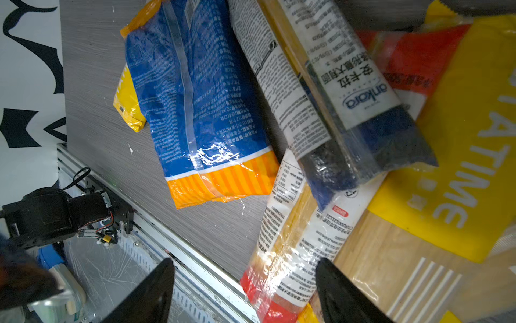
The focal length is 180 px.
If the photo were read like a map with north at the top, which of the red-ended pack near 293,237 or the blue-ended pack near 363,112 would be further north?
the blue-ended pack
Suppose a fan blew on the blue-ended pack near 363,112 from the side that faces the centre of the picture. Which way would it get pushed, right or left?
right
